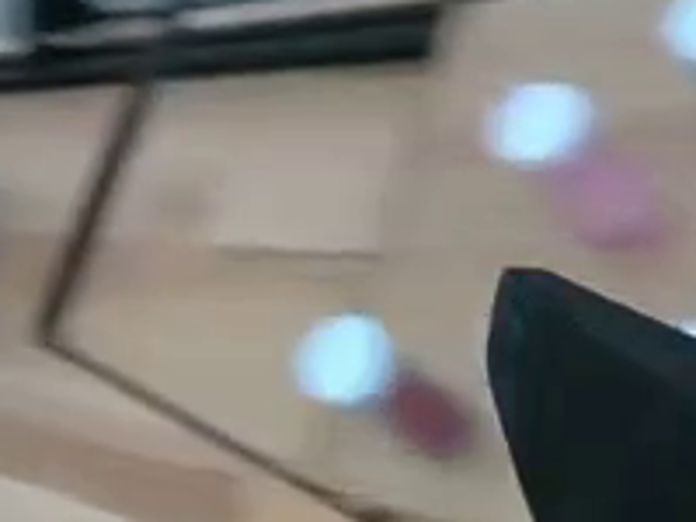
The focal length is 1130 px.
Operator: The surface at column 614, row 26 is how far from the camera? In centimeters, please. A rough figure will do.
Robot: about 42 cm
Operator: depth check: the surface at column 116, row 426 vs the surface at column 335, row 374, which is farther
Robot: the surface at column 116, row 426
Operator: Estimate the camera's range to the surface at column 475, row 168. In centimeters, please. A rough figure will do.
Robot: about 43 cm
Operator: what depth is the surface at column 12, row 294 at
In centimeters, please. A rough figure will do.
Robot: about 60 cm
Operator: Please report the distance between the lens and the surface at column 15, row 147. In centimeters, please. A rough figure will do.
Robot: about 66 cm
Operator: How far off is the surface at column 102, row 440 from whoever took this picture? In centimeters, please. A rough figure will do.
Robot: about 52 cm
